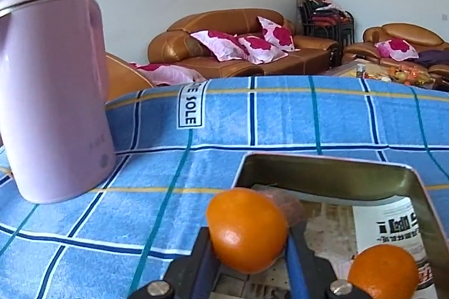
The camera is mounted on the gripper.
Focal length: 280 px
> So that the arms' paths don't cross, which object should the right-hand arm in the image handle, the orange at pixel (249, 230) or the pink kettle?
The orange.
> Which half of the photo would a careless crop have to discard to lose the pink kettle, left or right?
Left.
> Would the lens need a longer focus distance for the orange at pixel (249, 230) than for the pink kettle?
No.
